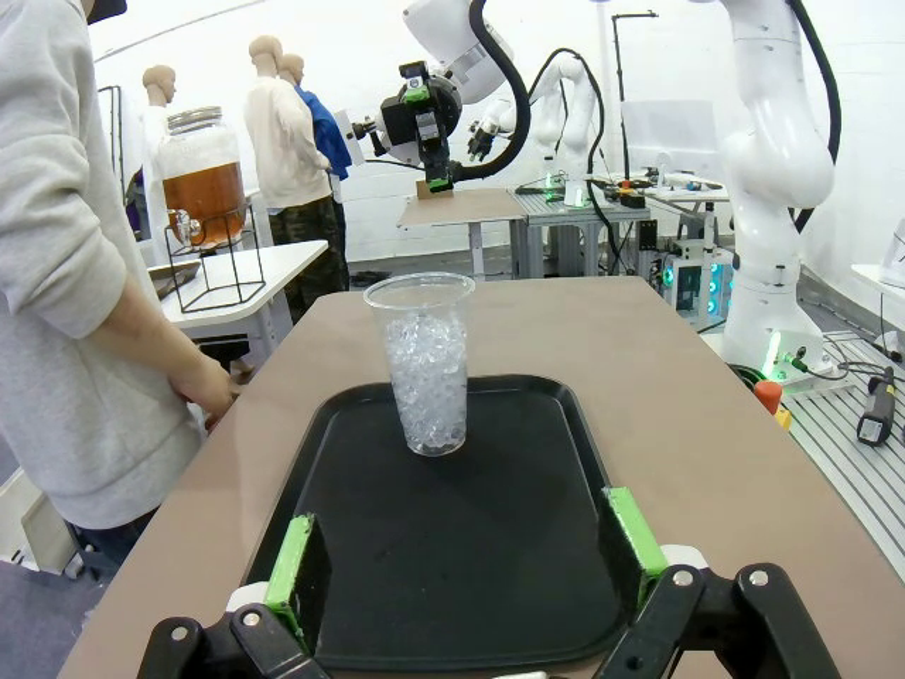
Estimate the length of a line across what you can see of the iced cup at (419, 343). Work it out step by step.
Physical size: about 16.2 cm
Edge pixels: (419, 273), (419, 453)
Size in pixels = 453 - 273 = 180 px
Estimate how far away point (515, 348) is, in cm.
65.0
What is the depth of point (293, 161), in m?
2.065
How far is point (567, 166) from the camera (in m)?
2.321
